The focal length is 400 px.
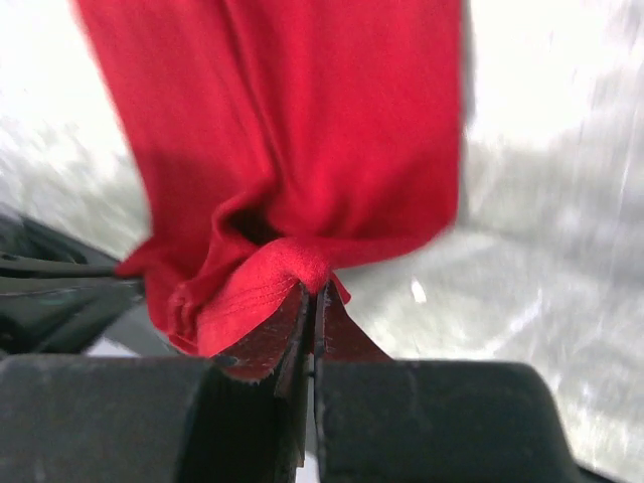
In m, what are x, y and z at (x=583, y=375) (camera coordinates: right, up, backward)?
(0.117, -0.063, -0.181)

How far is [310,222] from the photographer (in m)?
0.215

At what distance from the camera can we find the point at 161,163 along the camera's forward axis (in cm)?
26.6

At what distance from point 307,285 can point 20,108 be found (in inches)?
13.83

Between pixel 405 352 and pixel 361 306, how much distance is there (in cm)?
3.7

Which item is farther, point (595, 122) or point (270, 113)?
point (270, 113)

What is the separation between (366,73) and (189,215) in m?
0.163

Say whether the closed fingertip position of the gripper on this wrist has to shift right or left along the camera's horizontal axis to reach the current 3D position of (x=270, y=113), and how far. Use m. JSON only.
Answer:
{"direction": "left", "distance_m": 0.024}

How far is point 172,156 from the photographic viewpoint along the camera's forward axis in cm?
25.8

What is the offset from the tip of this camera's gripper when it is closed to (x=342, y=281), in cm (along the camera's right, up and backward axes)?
(1.3, -0.6, -8.2)

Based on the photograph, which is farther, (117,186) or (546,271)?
(117,186)

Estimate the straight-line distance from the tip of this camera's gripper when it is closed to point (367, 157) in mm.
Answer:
70

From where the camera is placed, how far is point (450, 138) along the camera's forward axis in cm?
16.3

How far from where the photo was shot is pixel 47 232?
42.1cm

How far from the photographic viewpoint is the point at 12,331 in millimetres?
224

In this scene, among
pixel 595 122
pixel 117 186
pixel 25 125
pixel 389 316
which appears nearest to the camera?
pixel 595 122

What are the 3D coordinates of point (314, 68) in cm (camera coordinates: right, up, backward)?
(-0.7, 7.7, -17.9)

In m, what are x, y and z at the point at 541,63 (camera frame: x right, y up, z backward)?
(0.075, 0.062, -0.139)

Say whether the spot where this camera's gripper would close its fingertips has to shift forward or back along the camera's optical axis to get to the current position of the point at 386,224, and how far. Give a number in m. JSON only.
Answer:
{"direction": "forward", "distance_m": 0.045}

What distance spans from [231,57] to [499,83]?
12.7 centimetres

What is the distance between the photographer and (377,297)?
224mm

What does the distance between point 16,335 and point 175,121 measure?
15.6 centimetres

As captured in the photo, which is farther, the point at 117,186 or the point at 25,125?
the point at 25,125

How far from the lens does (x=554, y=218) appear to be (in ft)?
0.520

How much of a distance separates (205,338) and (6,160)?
0.344 meters

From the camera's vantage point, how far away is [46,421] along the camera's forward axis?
0.031 metres

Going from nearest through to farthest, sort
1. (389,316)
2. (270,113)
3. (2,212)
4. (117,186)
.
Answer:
1. (270,113)
2. (389,316)
3. (117,186)
4. (2,212)
